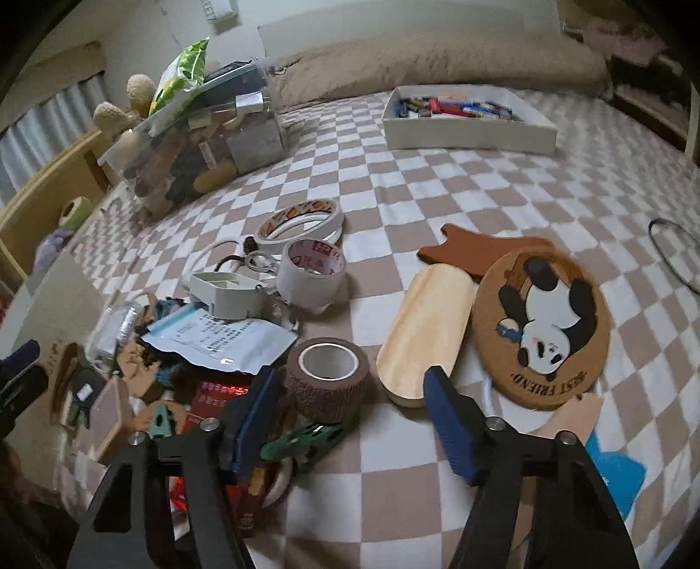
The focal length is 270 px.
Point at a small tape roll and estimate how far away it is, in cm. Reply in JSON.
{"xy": [327, 370], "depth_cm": 13.5}
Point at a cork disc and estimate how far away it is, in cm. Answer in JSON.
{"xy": [540, 310], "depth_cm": 12.7}
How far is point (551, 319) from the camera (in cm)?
12.3
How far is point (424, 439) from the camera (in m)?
0.122
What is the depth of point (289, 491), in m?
0.115
